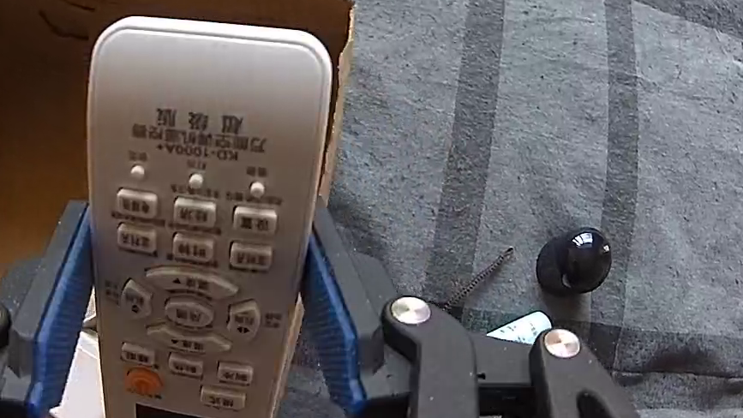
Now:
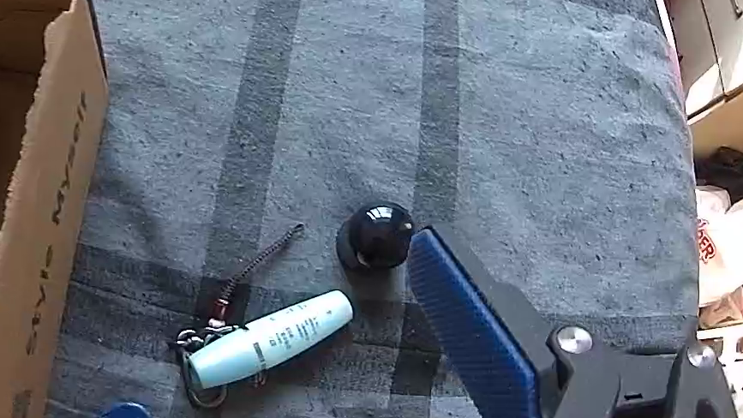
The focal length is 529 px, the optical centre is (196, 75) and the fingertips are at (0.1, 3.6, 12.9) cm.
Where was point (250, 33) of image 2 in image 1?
[461, 56]
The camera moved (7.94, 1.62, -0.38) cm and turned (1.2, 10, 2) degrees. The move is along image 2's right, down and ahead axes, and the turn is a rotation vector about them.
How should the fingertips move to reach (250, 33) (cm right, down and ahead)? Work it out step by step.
Same point in image 1: (461, 56)
Lens distortion: too large to triangulate
Estimated depth ≈ 33.9 cm
Right of the camera = (x − centre x) × depth ÷ focal length = (250 − 196) × 33.9 ÷ 529 = 3.5 cm
Down from the camera = (y − centre y) × depth ÷ focal length = (33 − 75) × 33.9 ÷ 529 = -2.7 cm
From the fingertips = (right, down, depth) − fingertips = (3.5, -2.7, 33.9) − (0.1, 3.6, 12.9) = (3.4, -6.3, 21.0) cm
Between the fingers? no
